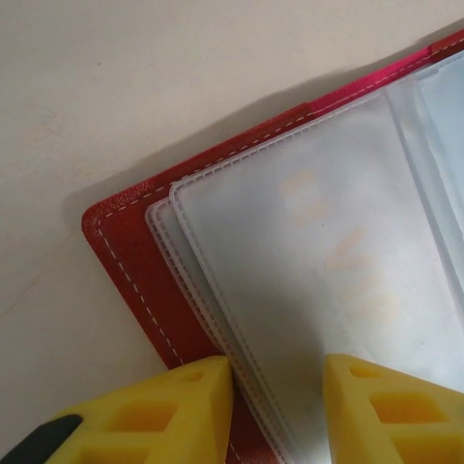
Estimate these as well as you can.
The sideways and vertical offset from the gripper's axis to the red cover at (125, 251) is 3.4 centimetres left and 3.1 centimetres up.
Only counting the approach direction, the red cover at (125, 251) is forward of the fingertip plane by 0.5 centimetres.
